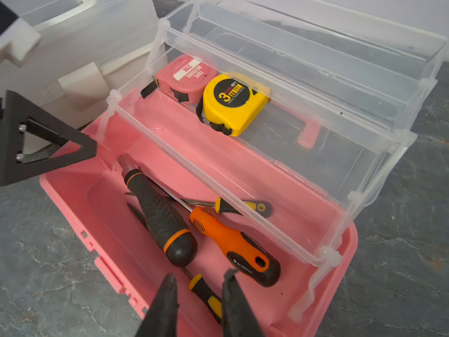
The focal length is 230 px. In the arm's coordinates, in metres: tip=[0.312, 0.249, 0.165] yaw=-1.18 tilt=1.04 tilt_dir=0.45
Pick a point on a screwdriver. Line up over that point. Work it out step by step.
Screwdriver: pixel (171, 234)
Where the gripper would land: (211, 307)
Offset right in the image ≈ -0.036 m
Offset up in the image ≈ 0.056 m
Image right, in the arm's axes = (cos(yaw), sin(yaw)) = (cos(-1.18), sin(-1.18)) = (0.381, -0.925)
Image up, in the arm's axes = (-sin(yaw), cos(yaw)) = (0.925, 0.381)
Move = offset right * image right + offset up * image up = -0.036 * (0.381, -0.925) + 0.056 * (0.925, 0.381) = (0.038, 0.055) m
Target = tip + move = (0.312, 0.249) + (0.038, 0.055) = (0.350, 0.304) m
Length of the move = sqrt(0.038^2 + 0.055^2) = 0.067 m
Lined up before moving (within 0.02 m)? 0.067 >= 0.02, so no
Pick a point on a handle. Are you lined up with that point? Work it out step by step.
Handle: pixel (199, 286)
Where the gripper would land: (211, 307)
Offset right in the image ≈ -0.012 m
Offset up in the image ≈ 0.016 m
Image right, in the arm's axes = (cos(yaw), sin(yaw)) = (cos(-1.18), sin(-1.18)) = (0.381, -0.925)
Image up, in the arm's axes = (-sin(yaw), cos(yaw)) = (0.925, 0.381)
Move = offset right * image right + offset up * image up = -0.012 * (0.381, -0.925) + 0.016 * (0.925, 0.381) = (0.010, 0.017) m
Target = tip + move = (0.312, 0.249) + (0.010, 0.017) = (0.322, 0.266) m
Length of the move = sqrt(0.010^2 + 0.017^2) = 0.01972 m
Lined up (within 0.02 m)? 0.01972 < 0.02, so yes
